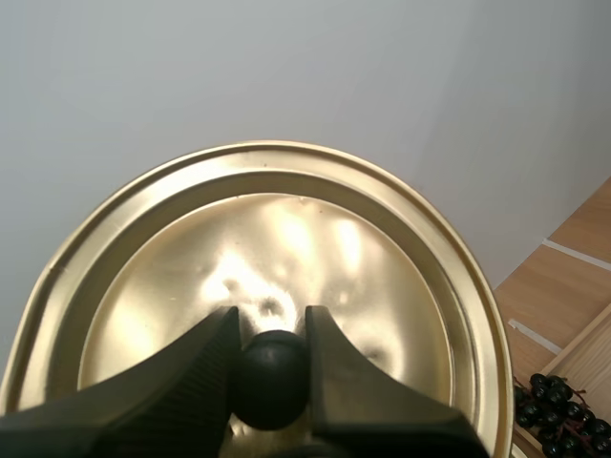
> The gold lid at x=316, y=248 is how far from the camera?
14.5 centimetres from the camera.
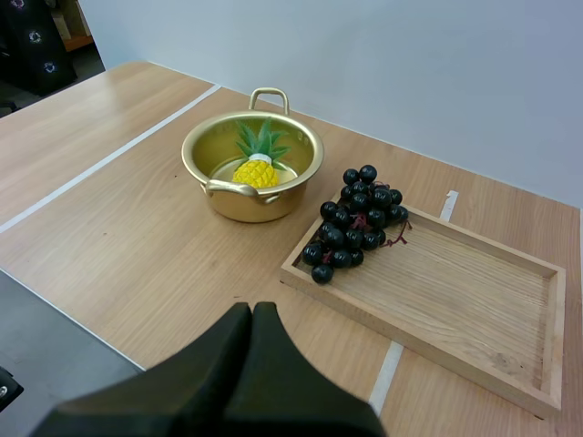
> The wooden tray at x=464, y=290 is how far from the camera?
37.0 centimetres from the camera.
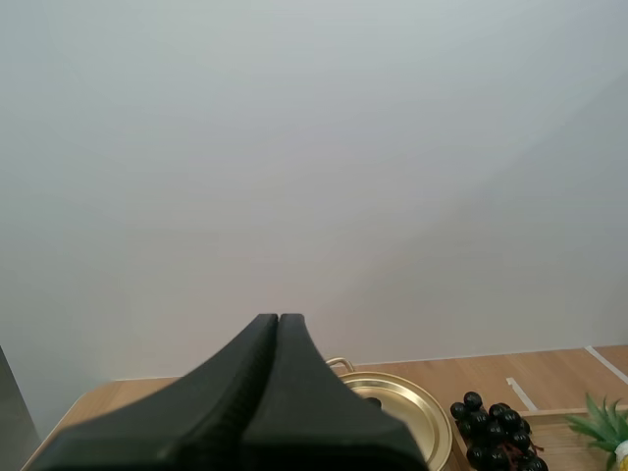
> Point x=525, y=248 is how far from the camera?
57.8 centimetres from the camera.
